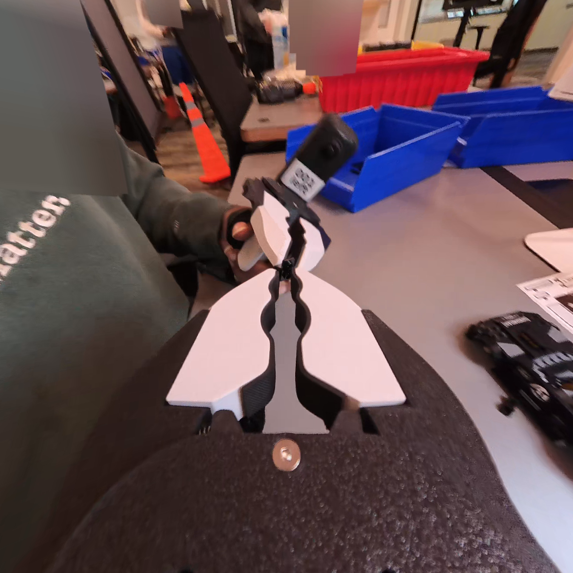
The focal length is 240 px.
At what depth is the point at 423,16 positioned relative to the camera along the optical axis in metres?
4.184

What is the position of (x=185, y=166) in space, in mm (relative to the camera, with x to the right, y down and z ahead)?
(-1117, -1328, 2651)

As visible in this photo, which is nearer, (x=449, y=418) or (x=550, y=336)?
(x=449, y=418)

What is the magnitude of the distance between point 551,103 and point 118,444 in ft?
3.265

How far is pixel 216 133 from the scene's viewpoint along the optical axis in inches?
134.00

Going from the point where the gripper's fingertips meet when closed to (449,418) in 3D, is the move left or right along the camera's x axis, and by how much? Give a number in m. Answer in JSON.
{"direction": "right", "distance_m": 0.041}

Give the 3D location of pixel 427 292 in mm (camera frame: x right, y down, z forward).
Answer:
(183, 8, 312)

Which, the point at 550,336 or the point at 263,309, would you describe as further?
the point at 550,336

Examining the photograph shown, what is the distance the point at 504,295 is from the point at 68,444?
447mm

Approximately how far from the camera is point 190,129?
3.633 meters

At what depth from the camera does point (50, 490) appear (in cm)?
14.4

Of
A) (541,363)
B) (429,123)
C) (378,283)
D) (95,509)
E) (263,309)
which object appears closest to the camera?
(95,509)

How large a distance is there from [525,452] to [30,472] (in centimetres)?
34.6

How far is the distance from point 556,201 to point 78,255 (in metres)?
0.701

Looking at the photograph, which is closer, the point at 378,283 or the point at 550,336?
the point at 550,336

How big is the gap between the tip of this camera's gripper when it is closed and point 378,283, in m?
0.224

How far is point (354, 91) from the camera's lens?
0.664 metres

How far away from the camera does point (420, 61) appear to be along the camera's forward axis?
1.976 ft

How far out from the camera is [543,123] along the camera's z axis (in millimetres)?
466

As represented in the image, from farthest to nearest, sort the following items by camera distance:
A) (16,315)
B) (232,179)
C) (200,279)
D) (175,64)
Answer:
(175,64) → (232,179) → (200,279) → (16,315)

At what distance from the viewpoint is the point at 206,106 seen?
13.547 ft

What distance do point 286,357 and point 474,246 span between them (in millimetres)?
335

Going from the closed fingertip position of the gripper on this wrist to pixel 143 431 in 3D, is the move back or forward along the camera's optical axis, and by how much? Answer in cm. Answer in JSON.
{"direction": "back", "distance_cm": 8.7}

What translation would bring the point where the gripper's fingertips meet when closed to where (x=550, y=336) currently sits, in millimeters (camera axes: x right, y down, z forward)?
(255, 56, 87)

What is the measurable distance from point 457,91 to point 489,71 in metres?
3.046

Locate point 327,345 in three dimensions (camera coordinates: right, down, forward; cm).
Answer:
(1.4, 2.0, 8.0)

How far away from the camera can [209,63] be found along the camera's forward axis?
88.2 centimetres
